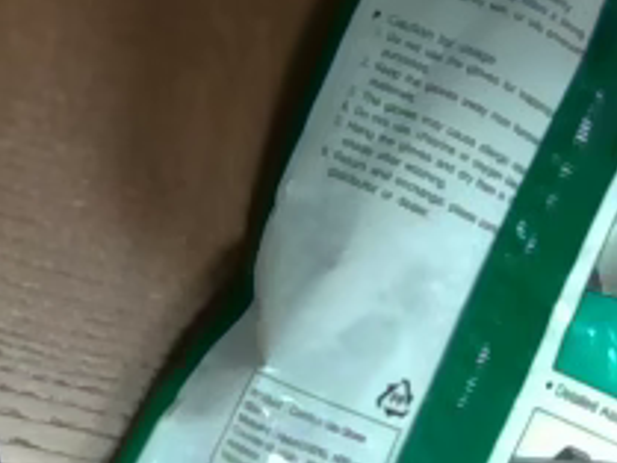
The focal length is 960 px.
If I'm looking through this camera, how far away is the surface at [119, 81]?
Options: 8.6 inches | 3.3 inches | 5.3 inches | 2.1 inches
Answer: 8.6 inches
I want to know how far the surface at [193, 193] is from the camera.
Options: 15.7 inches | 8.7 inches | 28.1 inches
Answer: 8.7 inches
What is the depth value of the surface at [408, 237]?
Options: 7.6 inches | 4.5 inches
Answer: 7.6 inches
